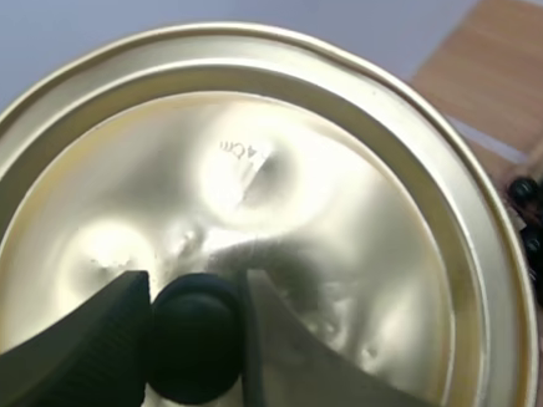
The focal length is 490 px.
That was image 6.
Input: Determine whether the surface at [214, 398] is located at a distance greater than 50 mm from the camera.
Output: Yes
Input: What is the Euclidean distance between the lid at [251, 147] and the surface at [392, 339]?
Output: 67 mm
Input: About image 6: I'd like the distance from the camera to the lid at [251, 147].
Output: 143 mm
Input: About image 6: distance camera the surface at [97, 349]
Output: 86 mm
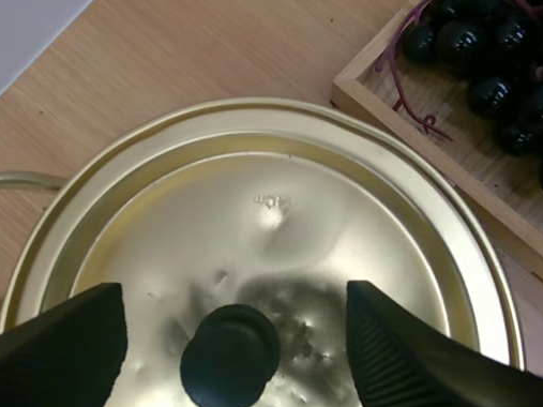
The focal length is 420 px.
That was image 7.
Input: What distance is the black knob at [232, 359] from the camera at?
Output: 112 mm
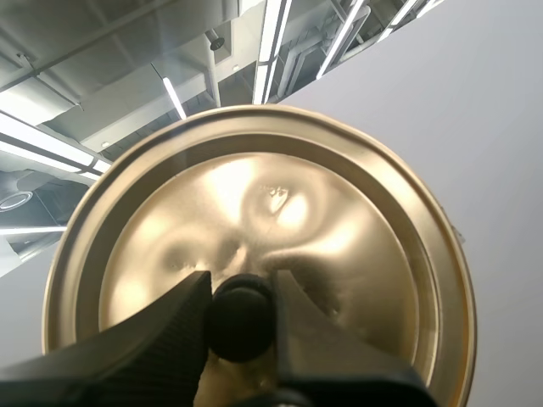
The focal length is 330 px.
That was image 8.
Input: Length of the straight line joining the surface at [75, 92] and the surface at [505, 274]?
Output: 2646 mm
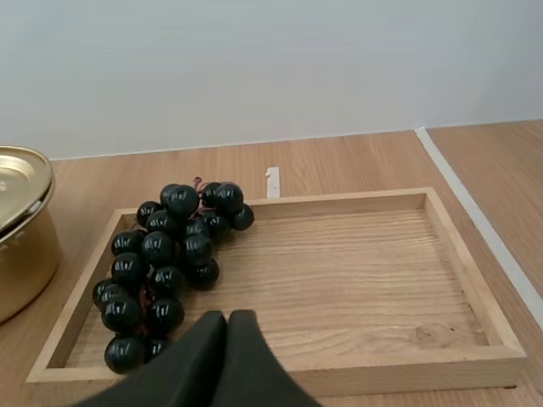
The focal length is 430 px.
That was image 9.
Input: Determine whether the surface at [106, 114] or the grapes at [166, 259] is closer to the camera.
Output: The grapes at [166, 259]
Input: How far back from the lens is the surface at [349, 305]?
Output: 269 mm
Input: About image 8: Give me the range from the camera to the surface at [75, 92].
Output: 2260 mm
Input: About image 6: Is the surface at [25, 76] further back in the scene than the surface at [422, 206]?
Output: Yes
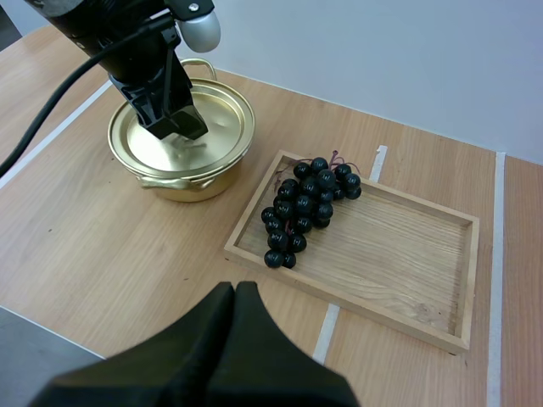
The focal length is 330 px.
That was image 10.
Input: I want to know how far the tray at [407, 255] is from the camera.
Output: 378 mm
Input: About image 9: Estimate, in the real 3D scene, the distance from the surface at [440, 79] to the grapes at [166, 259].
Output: 344 mm
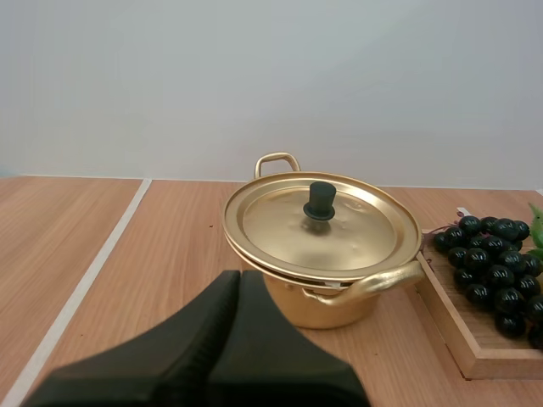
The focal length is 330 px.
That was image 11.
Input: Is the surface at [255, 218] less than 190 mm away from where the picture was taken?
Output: No
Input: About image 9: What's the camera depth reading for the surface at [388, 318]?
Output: 257 mm
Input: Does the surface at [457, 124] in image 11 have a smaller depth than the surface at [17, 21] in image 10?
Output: Yes
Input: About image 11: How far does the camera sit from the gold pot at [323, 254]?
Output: 247 mm
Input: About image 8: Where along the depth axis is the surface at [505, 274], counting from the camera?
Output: 405 mm
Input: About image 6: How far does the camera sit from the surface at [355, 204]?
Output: 142 mm
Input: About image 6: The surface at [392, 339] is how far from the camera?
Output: 139 mm
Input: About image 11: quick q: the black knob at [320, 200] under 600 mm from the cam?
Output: Yes
